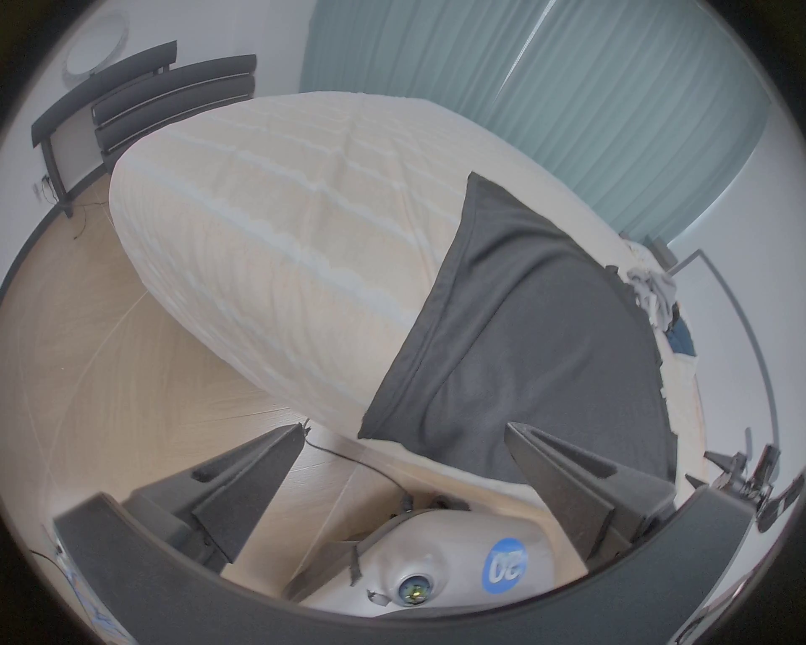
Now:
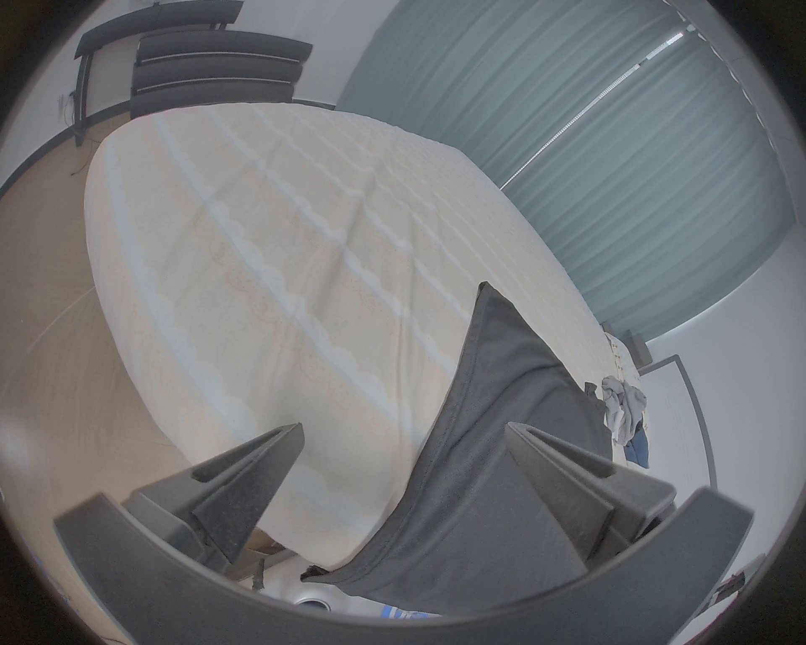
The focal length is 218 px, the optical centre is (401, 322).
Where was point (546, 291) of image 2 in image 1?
[542, 192]
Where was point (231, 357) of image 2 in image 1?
[274, 218]
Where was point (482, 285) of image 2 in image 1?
[470, 175]
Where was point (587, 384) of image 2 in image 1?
[608, 266]
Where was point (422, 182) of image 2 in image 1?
[395, 123]
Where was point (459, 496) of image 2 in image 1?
[492, 309]
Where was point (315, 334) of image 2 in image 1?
[335, 201]
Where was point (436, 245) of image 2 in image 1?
[419, 156]
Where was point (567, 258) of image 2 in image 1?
[565, 176]
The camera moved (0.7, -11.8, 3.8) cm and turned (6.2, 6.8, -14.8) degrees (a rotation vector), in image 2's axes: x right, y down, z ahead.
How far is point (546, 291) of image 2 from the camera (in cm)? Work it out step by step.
Same point in image 1: (542, 192)
Lens distortion: too large to triangulate
Depth: about 54.2 cm
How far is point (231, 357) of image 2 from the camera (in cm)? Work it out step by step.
Same point in image 1: (274, 218)
Lens distortion: too large to triangulate
Depth: about 11.4 cm
